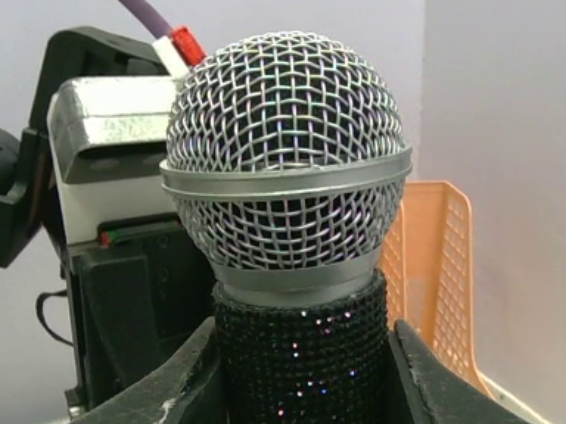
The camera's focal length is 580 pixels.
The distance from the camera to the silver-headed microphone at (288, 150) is 0.11 meters.
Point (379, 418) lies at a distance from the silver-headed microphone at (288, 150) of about 0.06 meters.
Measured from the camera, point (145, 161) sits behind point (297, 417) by 0.09 meters.
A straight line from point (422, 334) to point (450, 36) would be 0.41 meters long.
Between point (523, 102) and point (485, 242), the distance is 0.20 meters.
